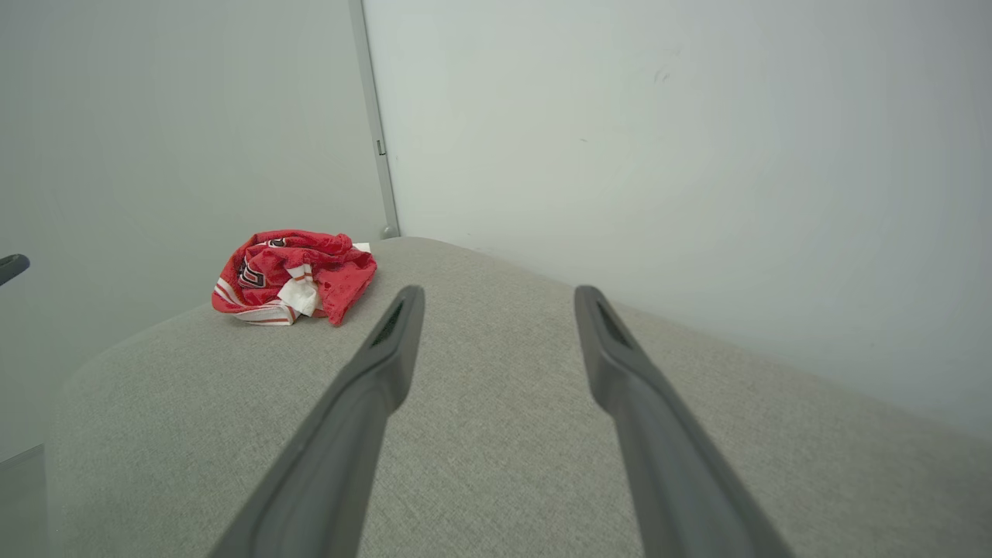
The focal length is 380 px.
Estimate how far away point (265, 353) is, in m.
0.381
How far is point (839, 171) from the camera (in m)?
0.412
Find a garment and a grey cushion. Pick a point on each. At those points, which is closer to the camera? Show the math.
Garment: pixel (297, 272), depth ≈ 40.8 cm
Grey cushion: pixel (501, 481), depth ≈ 25.2 cm
Compare the depths: 25.2 < 40.8
Closer to the camera: grey cushion
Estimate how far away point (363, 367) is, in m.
0.081
